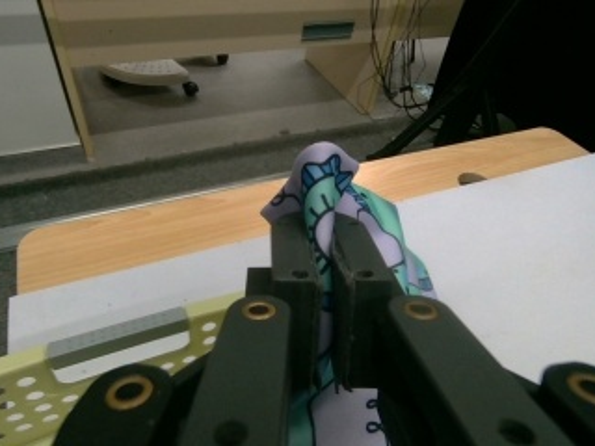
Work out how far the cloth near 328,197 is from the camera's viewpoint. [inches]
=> 4.2 inches
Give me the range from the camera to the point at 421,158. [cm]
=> 58.2 centimeters
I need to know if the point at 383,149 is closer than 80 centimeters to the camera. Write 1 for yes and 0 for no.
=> 0
